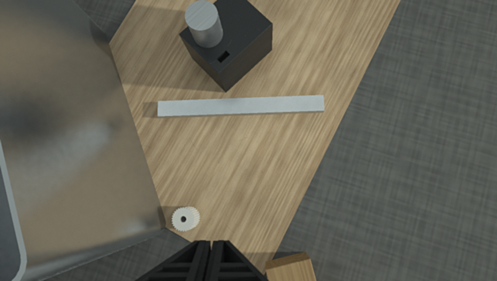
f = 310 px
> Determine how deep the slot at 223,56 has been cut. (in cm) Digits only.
0.7
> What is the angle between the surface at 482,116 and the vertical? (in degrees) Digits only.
90
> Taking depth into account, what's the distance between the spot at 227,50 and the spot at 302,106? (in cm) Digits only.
9.5
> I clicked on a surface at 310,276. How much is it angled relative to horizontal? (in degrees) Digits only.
0
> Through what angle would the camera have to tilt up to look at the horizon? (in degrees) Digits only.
79
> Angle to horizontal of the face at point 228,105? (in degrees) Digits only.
0
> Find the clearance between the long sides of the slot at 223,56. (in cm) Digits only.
0.6
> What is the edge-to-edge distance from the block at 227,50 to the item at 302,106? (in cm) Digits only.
1.0
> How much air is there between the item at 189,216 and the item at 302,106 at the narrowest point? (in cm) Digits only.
9.4
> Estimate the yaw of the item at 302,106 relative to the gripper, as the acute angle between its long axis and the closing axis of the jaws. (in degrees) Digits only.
1
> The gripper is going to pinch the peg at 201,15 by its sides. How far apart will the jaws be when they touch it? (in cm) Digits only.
2.8
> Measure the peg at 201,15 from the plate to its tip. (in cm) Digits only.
3.1
